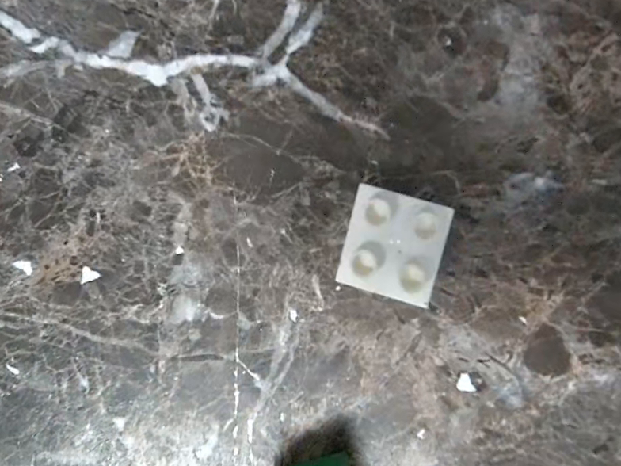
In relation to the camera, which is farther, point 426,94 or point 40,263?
point 40,263

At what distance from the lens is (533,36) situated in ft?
0.62

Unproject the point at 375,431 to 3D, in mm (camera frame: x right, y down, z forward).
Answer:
(24, 70, 198)

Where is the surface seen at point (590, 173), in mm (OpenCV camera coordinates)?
(96, -18, 186)

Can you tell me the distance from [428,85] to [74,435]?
0.616 feet

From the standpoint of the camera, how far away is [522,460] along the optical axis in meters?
0.19

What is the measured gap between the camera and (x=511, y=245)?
7.49 inches

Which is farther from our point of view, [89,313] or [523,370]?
[89,313]

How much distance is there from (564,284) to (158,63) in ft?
0.55

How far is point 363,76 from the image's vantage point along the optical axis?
195 mm

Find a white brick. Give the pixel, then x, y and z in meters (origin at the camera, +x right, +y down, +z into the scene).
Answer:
[395,243], at (0.028, 0.004, 0.175)

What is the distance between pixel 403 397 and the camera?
0.20 meters

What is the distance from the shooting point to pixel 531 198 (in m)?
0.19

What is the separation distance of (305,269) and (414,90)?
0.236ft

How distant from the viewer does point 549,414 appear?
18.9 cm

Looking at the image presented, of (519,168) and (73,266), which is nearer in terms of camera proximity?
(519,168)

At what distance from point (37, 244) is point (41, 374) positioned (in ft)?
0.16

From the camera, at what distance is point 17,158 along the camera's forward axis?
213mm
